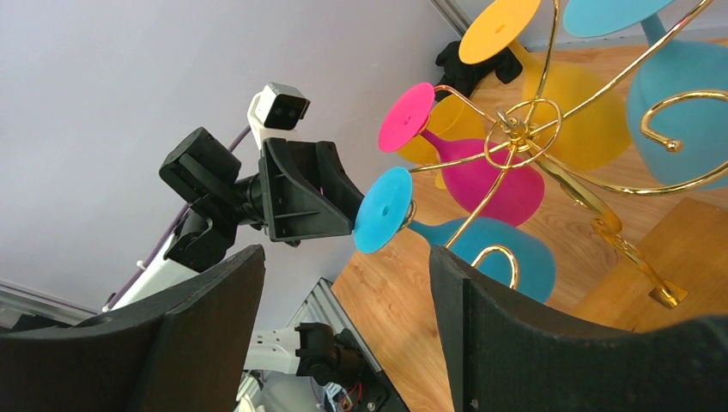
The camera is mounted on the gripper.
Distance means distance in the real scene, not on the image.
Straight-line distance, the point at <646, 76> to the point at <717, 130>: 56 mm.
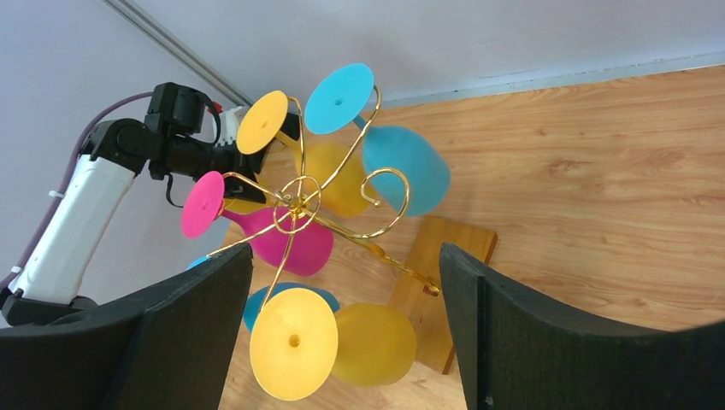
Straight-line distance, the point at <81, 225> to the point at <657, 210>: 713 mm.
